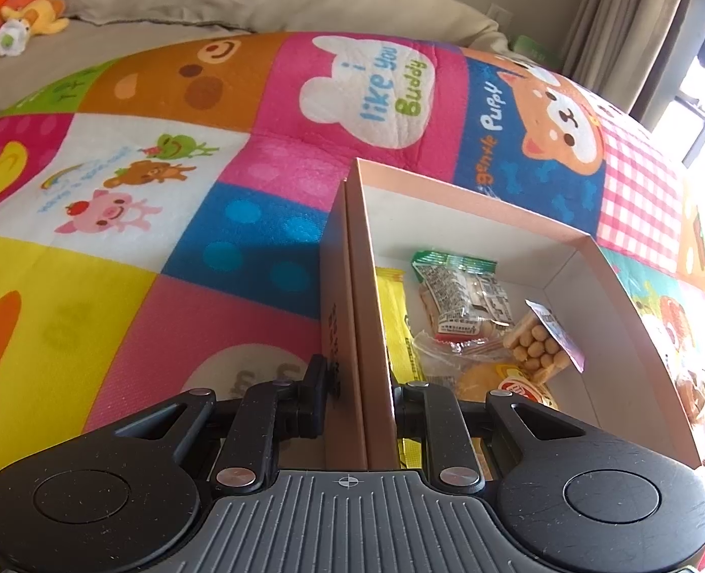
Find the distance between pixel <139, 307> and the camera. 0.169 metres.
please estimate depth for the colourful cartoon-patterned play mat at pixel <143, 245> 0.196 metres.
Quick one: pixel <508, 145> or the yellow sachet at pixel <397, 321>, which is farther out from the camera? Pixel <508, 145>.
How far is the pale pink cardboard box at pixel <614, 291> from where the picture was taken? 0.208 metres.
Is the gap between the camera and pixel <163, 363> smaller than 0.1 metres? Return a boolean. False
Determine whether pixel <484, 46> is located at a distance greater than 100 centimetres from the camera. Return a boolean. False
